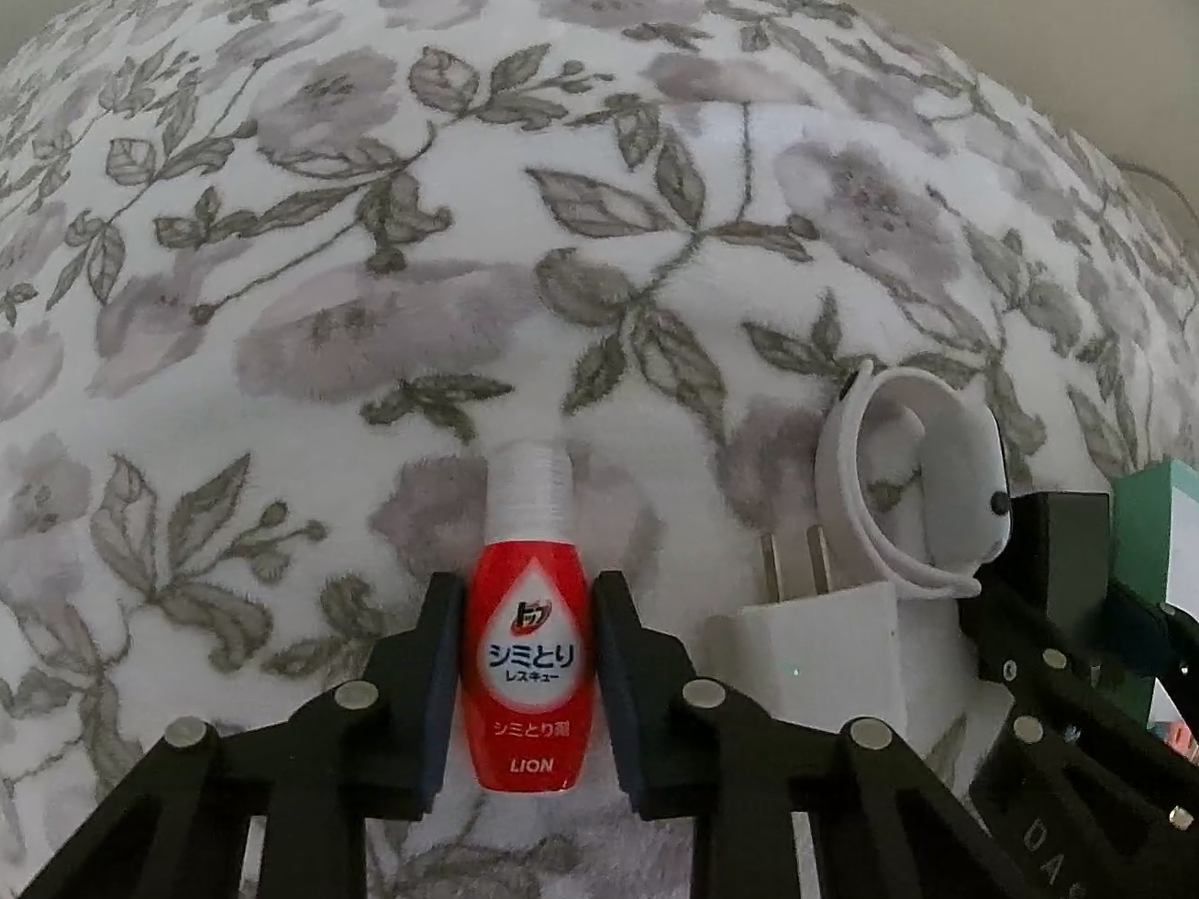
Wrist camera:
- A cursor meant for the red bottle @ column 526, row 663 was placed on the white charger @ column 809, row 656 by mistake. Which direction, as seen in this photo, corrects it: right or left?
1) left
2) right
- 1
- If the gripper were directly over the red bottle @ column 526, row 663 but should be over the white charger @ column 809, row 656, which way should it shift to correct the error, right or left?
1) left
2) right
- 2
